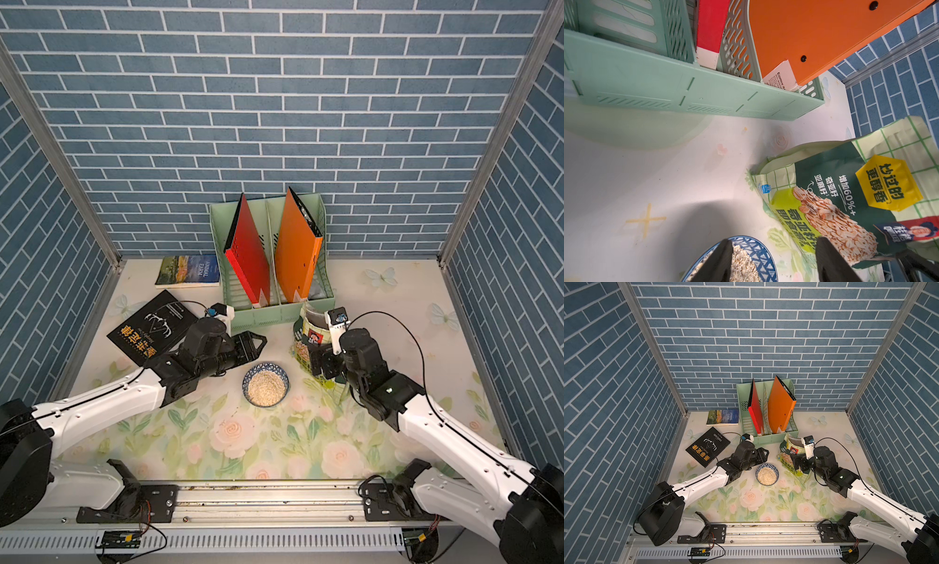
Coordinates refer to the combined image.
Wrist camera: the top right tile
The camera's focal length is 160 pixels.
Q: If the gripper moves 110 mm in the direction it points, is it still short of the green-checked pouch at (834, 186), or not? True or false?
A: False
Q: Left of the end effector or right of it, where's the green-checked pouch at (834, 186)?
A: right
